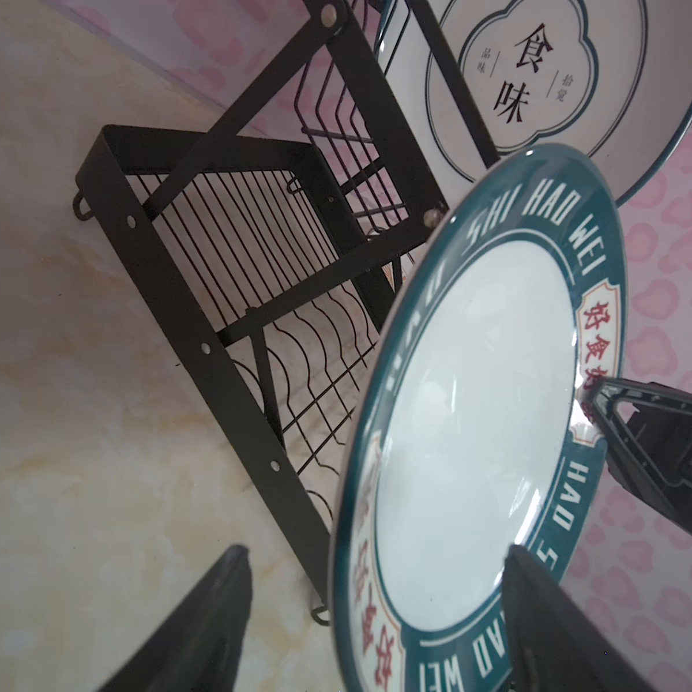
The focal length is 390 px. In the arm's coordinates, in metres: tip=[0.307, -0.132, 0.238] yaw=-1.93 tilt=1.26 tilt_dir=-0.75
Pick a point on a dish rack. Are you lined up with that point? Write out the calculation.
Dish rack: pixel (267, 239)
Spot straight below the gripper: (360, 570)
Error right in the image ~ 0.069 m (measured in the arm's xy plane; from this camera angle, the point appears left of the landing spot)
Error up in the image ~ 0.332 m
Image right, in the arm's axes = (cos(yaw), sin(yaw)) = (cos(-1.93), sin(-1.93)) = (-0.352, -0.936)
Image up, in the arm's axes = (-sin(yaw), cos(yaw)) = (0.936, -0.352)
Move = error right * image right + error up * image up = 0.069 * (-0.352, -0.936) + 0.332 * (0.936, -0.352) = (0.286, -0.181) m
New position = tip + move = (0.307, -0.132) + (0.286, -0.181) = (0.593, -0.313) m
Length of the move = sqrt(0.286**2 + (-0.181)**2) = 0.338 m
Lined up (within 0.02 m)? 0.338 >= 0.02, so no
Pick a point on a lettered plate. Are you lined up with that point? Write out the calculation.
Lettered plate: pixel (474, 465)
Spot straight below the gripper: (360, 570)
Error right in the image ~ 0.066 m
Error up in the image ~ 0.041 m
Image right, in the arm's axes = (cos(yaw), sin(yaw)) = (cos(-1.93), sin(-1.93)) = (-0.352, -0.936)
Image up, in the arm's axes = (-sin(yaw), cos(yaw)) = (0.936, -0.352)
Move = error right * image right + error up * image up = 0.066 * (-0.352, -0.936) + 0.041 * (0.936, -0.352) = (0.015, -0.076) m
New position = tip + move = (0.307, -0.132) + (0.015, -0.076) = (0.322, -0.208) m
Length of the move = sqrt(0.015**2 + (-0.076)**2) = 0.077 m
Lined up (within 0.02 m)? 0.077 >= 0.02, so no
